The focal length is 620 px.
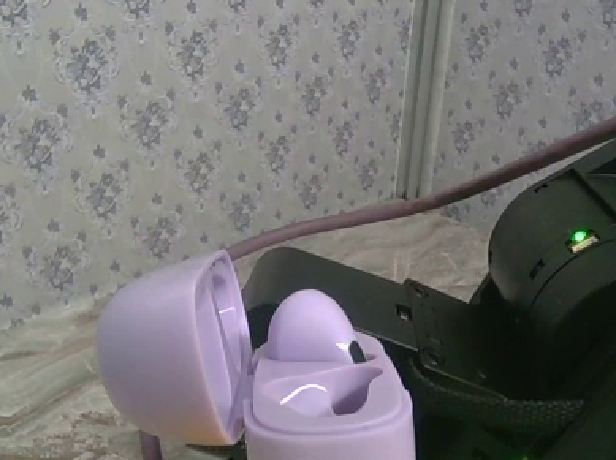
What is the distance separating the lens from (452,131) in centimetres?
92.6

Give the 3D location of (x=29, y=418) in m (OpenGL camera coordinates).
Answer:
(-0.222, -0.150, -0.487)

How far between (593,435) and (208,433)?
0.126 metres

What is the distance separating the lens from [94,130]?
0.626 metres

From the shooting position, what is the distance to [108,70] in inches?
24.36

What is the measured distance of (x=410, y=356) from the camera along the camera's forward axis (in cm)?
17.4

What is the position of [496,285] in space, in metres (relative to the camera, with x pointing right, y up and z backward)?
(0.063, -0.019, -0.206)

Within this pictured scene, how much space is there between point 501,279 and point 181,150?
55.2cm

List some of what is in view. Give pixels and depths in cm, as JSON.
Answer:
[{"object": "seated lilac earbud", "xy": [314, 329], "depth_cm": 9.0}]

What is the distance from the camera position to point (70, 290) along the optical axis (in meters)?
0.659

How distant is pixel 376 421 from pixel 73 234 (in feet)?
2.063

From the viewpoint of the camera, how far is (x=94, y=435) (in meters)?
0.470

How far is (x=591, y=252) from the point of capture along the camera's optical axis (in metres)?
0.163

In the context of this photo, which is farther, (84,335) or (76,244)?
(76,244)

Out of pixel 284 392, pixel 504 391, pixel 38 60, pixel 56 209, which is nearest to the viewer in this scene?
pixel 284 392

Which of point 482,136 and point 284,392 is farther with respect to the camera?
point 482,136

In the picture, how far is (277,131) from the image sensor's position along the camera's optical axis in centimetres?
78.6

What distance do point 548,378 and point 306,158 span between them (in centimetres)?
68.8
